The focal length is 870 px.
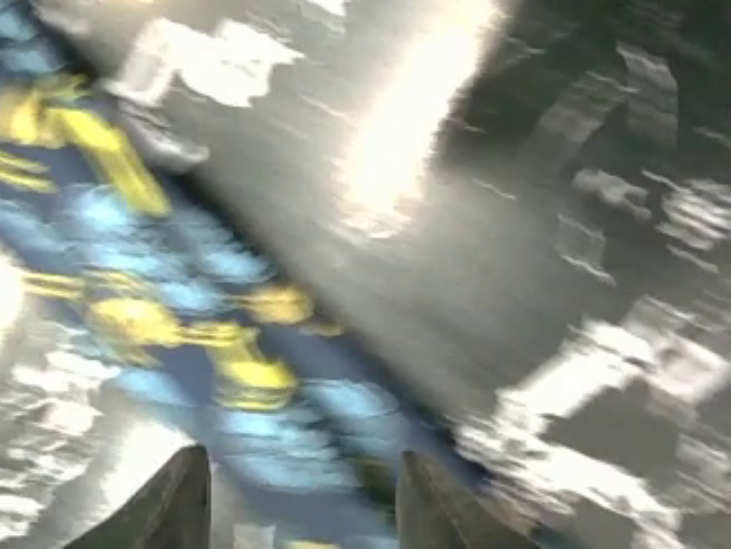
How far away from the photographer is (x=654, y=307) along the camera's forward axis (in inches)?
7.52

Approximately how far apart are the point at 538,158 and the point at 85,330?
0.141 m

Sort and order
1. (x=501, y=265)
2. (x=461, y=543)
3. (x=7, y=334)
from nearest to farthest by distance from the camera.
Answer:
(x=461, y=543)
(x=501, y=265)
(x=7, y=334)

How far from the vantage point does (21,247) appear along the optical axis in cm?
23.9

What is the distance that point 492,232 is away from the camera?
0.195 m

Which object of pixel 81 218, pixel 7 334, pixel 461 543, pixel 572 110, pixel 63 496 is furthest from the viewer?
pixel 63 496

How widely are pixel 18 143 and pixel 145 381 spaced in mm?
76

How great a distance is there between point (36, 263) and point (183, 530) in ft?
0.493

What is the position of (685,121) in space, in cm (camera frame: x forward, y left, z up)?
(17.1, -6.0, 2.9)

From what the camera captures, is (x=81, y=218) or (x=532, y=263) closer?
(x=532, y=263)

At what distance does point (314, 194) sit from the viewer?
206 millimetres

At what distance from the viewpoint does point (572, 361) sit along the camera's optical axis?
0.668ft

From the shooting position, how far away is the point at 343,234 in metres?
0.208

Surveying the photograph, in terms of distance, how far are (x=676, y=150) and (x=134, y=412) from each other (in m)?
0.172

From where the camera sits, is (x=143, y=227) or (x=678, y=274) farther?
(x=143, y=227)

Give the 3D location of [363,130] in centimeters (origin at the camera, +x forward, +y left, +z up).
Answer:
(19.4, 0.1, 3.1)

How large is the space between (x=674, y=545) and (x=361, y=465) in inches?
3.30

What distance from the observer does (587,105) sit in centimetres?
17.6

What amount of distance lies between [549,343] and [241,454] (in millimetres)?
100

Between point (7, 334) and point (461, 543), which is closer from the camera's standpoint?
point (461, 543)

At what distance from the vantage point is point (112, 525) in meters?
0.104

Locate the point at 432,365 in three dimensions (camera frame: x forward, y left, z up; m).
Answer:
(0.218, -0.016, -0.023)

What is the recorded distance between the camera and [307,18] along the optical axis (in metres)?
0.186
